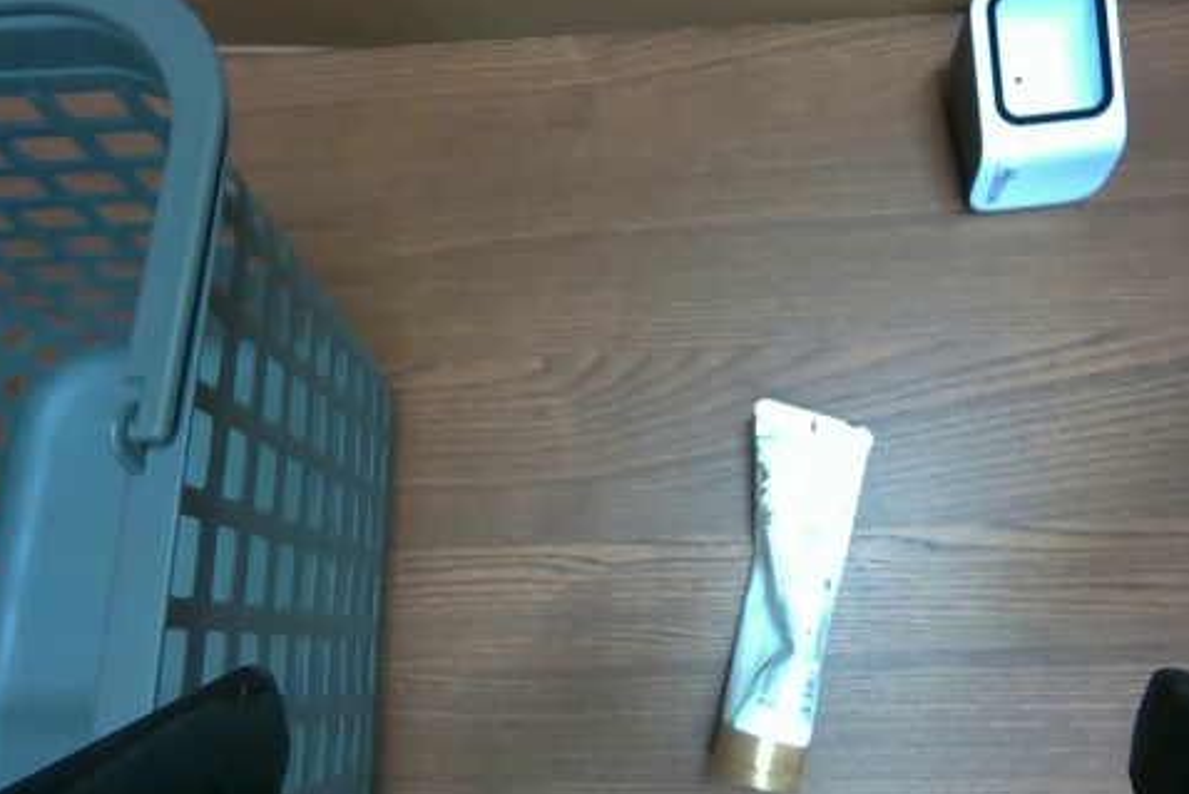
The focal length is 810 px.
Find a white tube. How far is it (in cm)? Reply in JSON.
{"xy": [809, 446], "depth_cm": 47.1}
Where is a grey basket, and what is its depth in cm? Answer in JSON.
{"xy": [148, 411], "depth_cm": 22.7}
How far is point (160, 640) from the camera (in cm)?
22.3
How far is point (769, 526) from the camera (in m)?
0.454
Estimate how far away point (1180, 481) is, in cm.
48.8
